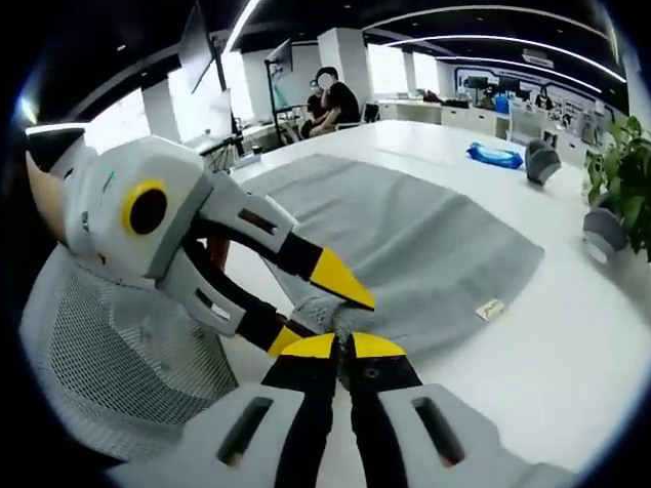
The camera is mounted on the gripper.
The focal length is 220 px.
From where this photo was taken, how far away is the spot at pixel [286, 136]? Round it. 231 centimetres.
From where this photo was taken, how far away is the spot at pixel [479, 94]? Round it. 340 centimetres.
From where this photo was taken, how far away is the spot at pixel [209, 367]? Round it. 18 centimetres.
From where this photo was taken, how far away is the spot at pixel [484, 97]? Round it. 214 centimetres.
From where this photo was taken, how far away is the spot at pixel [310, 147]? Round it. 81 centimetres.
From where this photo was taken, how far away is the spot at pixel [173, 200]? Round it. 9 centimetres.
